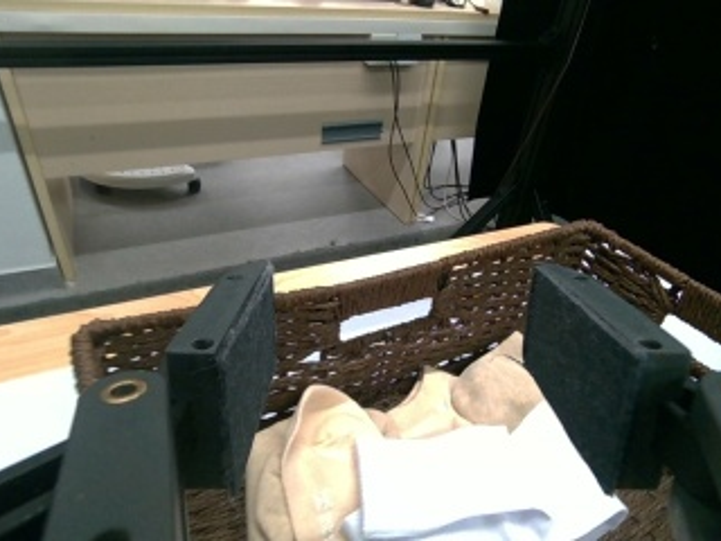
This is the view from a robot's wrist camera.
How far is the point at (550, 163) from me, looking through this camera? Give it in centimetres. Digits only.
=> 152.6
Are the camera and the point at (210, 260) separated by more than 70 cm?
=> yes
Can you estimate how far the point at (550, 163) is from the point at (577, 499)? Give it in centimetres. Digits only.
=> 141.5
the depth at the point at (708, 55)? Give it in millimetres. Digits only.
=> 1173
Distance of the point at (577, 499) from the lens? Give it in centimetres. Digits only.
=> 27.2
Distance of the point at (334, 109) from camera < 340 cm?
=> yes
